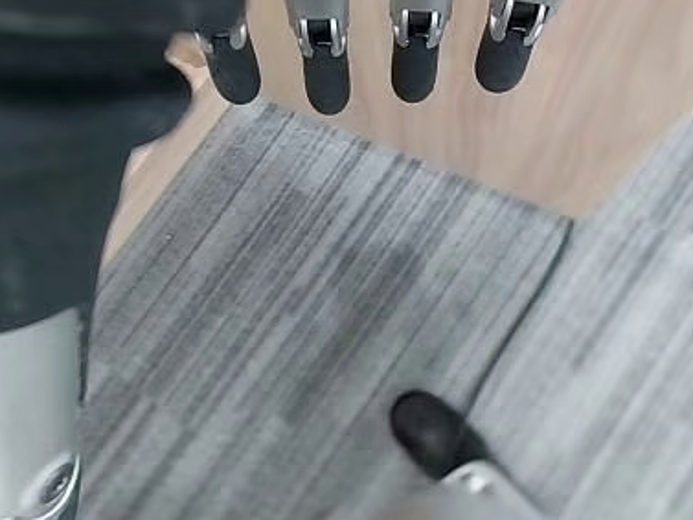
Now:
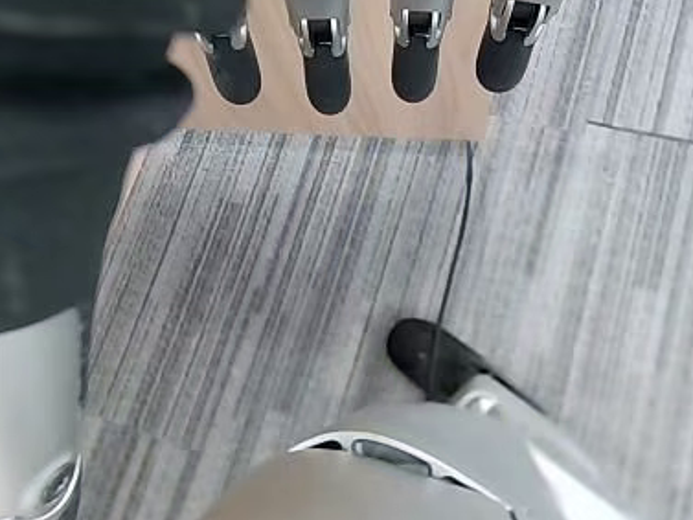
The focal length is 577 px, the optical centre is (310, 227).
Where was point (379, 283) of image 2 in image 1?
[420, 325]
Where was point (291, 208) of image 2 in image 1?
[356, 217]
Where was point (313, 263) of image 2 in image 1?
[361, 282]
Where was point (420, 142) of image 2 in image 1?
[507, 193]
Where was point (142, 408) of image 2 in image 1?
[150, 371]
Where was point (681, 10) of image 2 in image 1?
out of view
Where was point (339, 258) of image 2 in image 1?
[387, 286]
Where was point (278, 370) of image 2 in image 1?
[293, 377]
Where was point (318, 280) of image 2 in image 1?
[361, 301]
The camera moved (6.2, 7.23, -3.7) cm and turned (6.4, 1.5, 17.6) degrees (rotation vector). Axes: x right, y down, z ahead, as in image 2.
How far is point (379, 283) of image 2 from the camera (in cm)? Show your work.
Same point in image 1: (420, 325)
Lens distortion: small
With the camera's turn undone = (420, 325) rotated by (-6.4, -1.5, -17.6) degrees = (442, 354)
Disparity in y = 354 - 283 = 71 px
Pixels from centre = 354 - 227 = 127 px
Depth = (focal length × move down - pixels from centre × move ahead) / disparity = (577 × 7.23 - 127 × (-3.7)) / 71 = (4171.71 - (-469.9)) / 71 = 4641.61 / 71 = 65.4 cm
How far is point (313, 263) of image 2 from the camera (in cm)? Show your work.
Same point in image 1: (361, 282)
Lens distortion: small
With the camera's turn undone = (361, 282) rotated by (-6.4, -1.5, -17.6) degrees = (371, 331)
Disparity in y = 331 - 263 = 68 px
Pixels from centre = 331 - 227 = 104 px
Depth = (focal length × move down - pixels from centre × move ahead) / disparity = (577 × 7.23 - 104 × (-3.7)) / 68 = (4171.71 - (-384.8)) / 68 = 4556.51 / 68 = 67.0 cm
